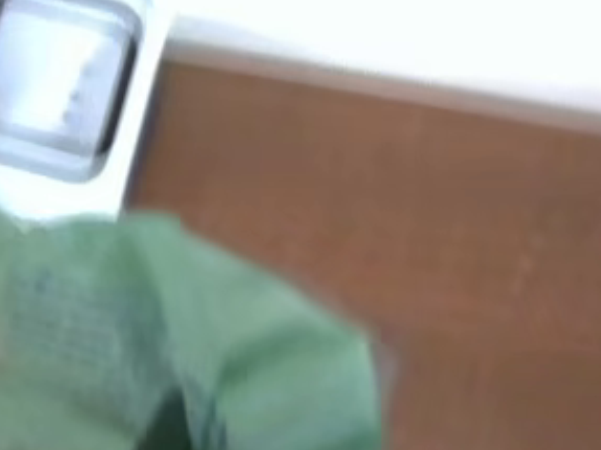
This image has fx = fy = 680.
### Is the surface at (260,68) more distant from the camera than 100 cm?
No

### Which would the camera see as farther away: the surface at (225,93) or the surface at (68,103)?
The surface at (225,93)

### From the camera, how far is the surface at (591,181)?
About 41.1 cm

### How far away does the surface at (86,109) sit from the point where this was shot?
About 30.0 cm

